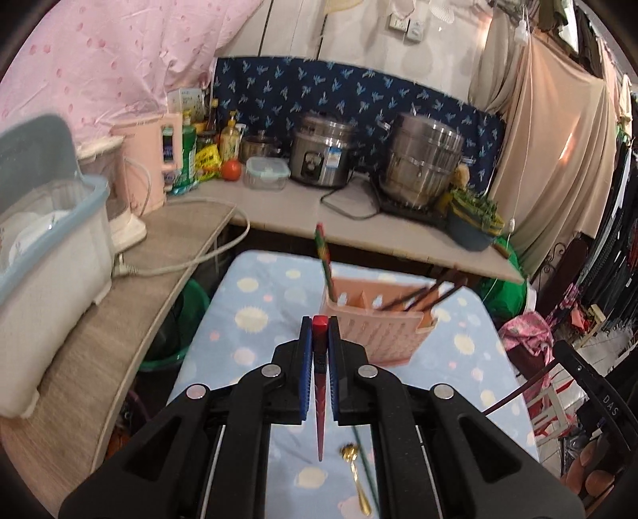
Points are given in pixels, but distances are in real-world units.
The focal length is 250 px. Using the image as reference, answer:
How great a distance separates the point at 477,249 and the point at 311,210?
0.632 meters

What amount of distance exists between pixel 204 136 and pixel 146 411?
3.050ft

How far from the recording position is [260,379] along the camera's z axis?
70mm

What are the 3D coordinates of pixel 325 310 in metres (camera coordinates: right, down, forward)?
(0.008, 0.067, 0.318)

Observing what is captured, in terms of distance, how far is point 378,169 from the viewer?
1.164 m

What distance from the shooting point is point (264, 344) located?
1.305 feet

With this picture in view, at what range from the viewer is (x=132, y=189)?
0.455 m

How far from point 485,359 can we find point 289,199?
728 millimetres

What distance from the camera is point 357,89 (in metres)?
0.886

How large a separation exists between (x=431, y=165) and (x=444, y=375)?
64.6 centimetres

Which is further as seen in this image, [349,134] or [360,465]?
[349,134]

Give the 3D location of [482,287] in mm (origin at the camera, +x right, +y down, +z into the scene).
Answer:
(736, 128, 934)

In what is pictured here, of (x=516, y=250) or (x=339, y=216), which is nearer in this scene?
(x=339, y=216)

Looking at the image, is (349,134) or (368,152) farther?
(368,152)

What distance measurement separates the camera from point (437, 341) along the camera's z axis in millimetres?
458

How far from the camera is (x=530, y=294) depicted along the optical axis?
918 mm

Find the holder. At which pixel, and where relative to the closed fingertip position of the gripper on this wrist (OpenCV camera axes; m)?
(371, 323), offset (0.070, 0.054, 0.191)

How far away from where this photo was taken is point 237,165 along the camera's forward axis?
0.804 metres

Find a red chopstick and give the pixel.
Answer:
(320, 399)
